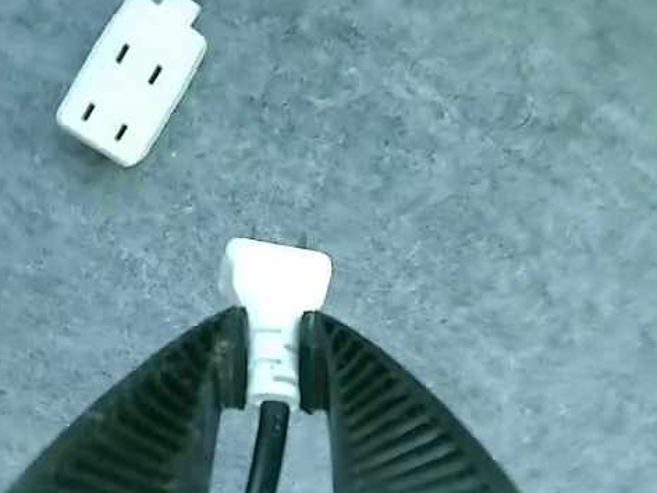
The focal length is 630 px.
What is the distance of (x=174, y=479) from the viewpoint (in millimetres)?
86

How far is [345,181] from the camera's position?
0.229 m

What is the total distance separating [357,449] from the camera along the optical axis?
94mm

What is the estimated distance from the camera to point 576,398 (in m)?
0.249

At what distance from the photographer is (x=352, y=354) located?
0.117 m

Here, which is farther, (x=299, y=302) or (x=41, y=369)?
(x=41, y=369)

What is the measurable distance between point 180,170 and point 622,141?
0.528 feet

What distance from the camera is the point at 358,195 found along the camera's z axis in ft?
0.755

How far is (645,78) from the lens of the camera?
0.227 m

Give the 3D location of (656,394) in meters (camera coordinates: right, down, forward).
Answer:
(0.126, 0.057, 0.250)

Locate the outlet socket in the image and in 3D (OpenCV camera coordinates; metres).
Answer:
[132, 81], at (-0.064, -0.054, 0.202)

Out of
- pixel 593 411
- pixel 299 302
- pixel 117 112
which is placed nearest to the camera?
pixel 299 302

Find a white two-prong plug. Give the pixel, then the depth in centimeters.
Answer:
(276,276), 13.9 centimeters

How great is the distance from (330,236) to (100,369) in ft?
0.331

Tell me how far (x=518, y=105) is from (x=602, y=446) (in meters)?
0.137

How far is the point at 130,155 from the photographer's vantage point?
20.7cm

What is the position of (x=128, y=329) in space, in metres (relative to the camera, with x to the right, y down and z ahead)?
(-0.075, 0.031, 0.236)

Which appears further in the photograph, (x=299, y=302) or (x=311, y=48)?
(x=311, y=48)

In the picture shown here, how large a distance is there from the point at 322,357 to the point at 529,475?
0.173 m
